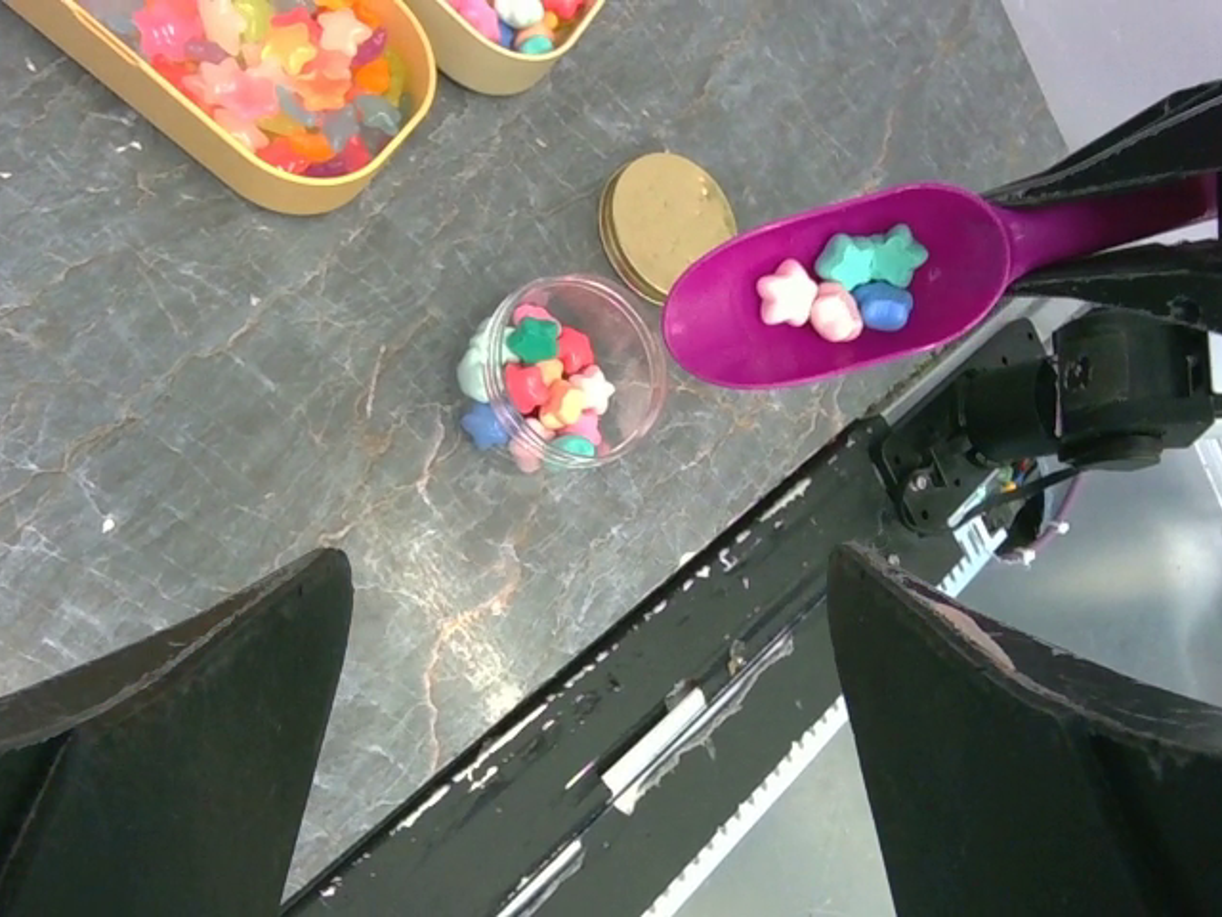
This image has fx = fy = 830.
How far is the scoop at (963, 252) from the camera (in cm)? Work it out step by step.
Real size ≈ 17.7 cm
Edges: (664, 338), (1211, 182)
Size in the image = √((1211 - 664)² + (338 - 182)²) = 569 px
Distance from the camera = focal length × real size / size in the image = 830 × 17.7 / 569 = 25.8 cm
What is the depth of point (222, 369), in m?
0.334
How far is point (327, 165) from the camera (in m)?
0.339
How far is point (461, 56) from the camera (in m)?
0.375
